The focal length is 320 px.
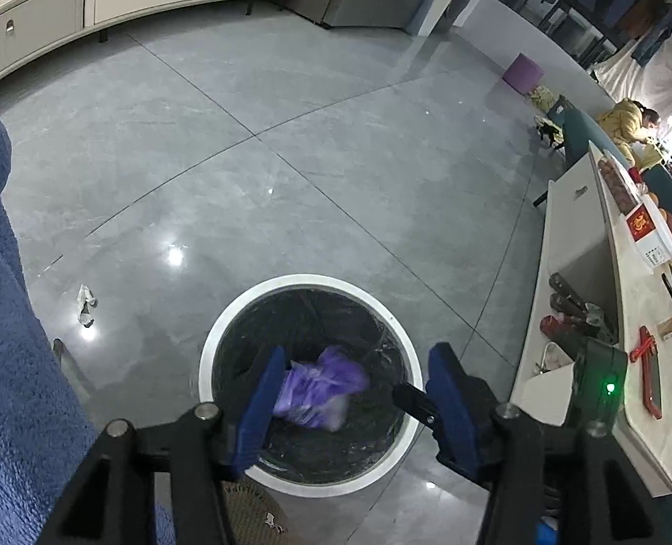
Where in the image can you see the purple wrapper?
(318,394)

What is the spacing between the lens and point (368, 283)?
731mm

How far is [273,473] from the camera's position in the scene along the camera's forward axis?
264 mm

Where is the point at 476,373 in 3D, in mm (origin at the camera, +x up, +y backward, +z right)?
(-256, -717, 349)

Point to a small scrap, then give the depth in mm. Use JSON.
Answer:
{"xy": [86, 303], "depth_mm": 477}

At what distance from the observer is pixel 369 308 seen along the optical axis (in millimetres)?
389

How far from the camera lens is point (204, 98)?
84.1cm

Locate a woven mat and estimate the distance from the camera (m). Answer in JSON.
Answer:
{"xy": [253, 513], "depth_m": 0.376}

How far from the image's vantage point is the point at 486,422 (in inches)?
2.99

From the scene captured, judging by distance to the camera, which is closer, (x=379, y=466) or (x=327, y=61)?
(x=379, y=466)

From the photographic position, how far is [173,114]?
0.770 m

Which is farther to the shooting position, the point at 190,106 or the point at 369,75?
the point at 369,75

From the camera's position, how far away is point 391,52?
1.564 meters

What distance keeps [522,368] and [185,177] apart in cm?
89.3

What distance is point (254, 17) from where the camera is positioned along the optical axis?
4.144ft

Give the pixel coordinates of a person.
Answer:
(627,123)

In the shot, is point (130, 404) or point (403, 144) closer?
point (130, 404)

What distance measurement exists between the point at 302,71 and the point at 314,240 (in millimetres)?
817

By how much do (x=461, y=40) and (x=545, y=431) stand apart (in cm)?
405.7

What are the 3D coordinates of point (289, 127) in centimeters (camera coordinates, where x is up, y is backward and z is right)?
(44.2, -89.9, -14.6)

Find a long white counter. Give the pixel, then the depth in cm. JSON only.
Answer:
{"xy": [622, 331], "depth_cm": 35.0}

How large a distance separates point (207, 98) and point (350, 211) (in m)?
0.599
